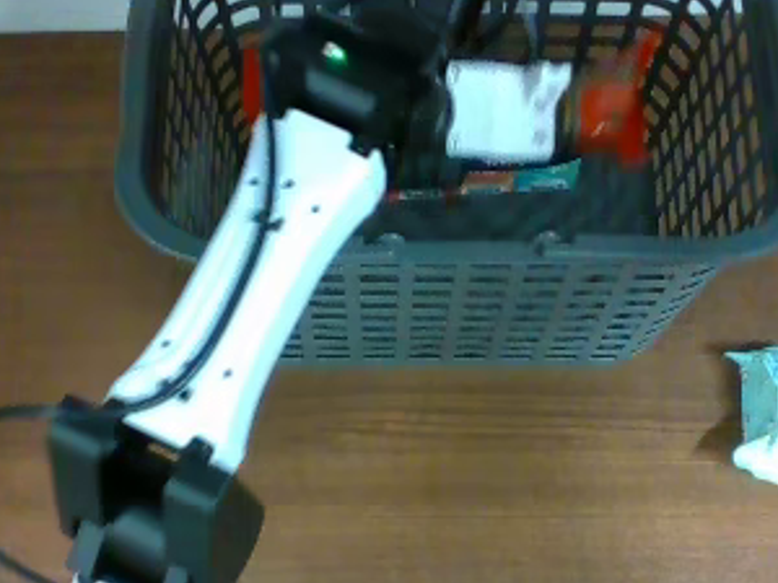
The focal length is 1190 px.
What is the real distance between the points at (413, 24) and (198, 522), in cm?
28.6
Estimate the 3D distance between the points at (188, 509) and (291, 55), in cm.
22.6
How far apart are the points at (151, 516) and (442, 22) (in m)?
0.296
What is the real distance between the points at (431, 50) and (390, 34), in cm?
2.2
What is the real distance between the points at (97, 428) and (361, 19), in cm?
23.9
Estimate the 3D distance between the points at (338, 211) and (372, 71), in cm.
7.0
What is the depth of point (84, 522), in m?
0.587
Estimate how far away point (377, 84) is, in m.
0.570
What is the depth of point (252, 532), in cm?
61.4
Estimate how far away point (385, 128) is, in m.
0.564
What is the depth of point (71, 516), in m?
0.590
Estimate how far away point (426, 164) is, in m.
0.758
